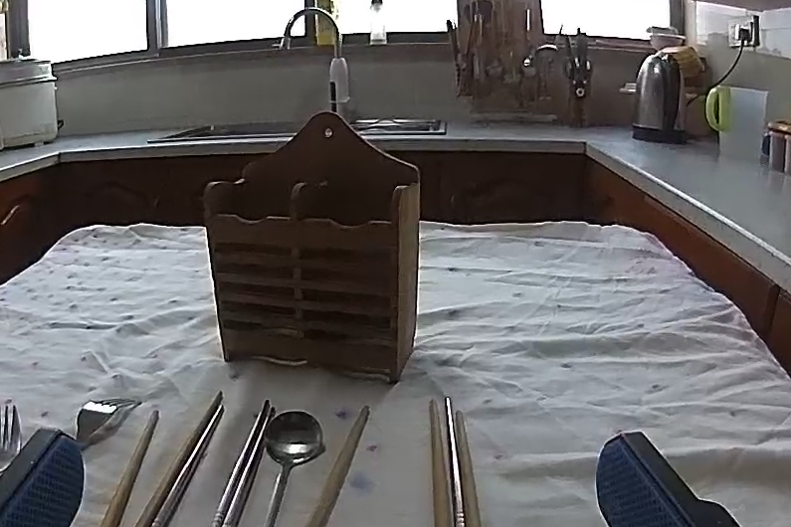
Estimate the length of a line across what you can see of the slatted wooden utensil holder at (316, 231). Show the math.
Physical span ≈ 19.1 cm
Edges: (307, 363), (314, 117)
Apparent span = sqrt((314 - 307)^2 + (363 - 117)^2) = 246 px
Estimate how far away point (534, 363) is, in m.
0.444
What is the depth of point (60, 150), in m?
1.642
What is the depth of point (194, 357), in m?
0.478
